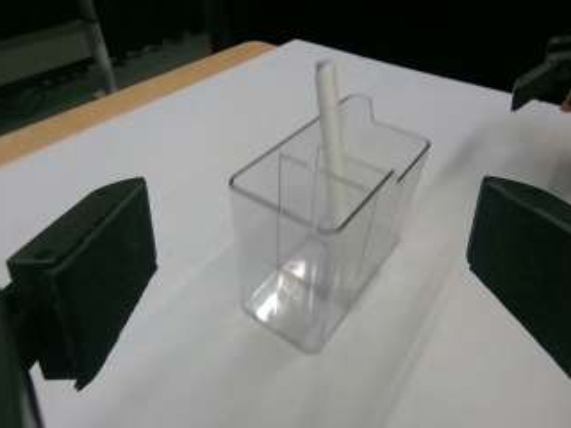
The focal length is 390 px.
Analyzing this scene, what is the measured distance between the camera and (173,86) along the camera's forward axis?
1.808 feet

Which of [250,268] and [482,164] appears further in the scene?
[482,164]

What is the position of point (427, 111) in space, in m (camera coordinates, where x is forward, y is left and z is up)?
(0.459, -0.168, 0.122)

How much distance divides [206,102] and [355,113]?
0.895 ft

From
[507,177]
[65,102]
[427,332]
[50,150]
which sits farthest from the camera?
[65,102]

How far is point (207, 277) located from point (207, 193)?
0.326ft

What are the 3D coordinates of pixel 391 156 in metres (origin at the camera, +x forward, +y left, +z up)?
(0.263, -0.072, 0.039)

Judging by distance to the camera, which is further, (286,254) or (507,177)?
(507,177)

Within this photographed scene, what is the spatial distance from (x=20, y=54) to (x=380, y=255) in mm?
1752

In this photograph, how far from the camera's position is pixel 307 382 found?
215 mm

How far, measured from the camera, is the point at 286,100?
0.48m

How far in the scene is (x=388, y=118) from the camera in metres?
0.45

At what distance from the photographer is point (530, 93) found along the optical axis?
11.85 inches

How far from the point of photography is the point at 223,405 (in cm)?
20.4

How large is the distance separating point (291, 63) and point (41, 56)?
1.43 meters

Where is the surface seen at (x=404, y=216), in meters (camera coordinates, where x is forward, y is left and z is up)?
(0.268, -0.082, -0.002)

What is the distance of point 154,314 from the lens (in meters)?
0.25

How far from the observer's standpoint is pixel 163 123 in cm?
44.2

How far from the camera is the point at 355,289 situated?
241 millimetres

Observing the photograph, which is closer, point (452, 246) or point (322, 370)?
point (322, 370)

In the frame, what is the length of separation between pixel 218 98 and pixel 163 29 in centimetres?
215.5

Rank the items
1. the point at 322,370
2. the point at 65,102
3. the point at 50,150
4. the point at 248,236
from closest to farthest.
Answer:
the point at 248,236 < the point at 322,370 < the point at 50,150 < the point at 65,102

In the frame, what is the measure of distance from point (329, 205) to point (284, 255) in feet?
0.18
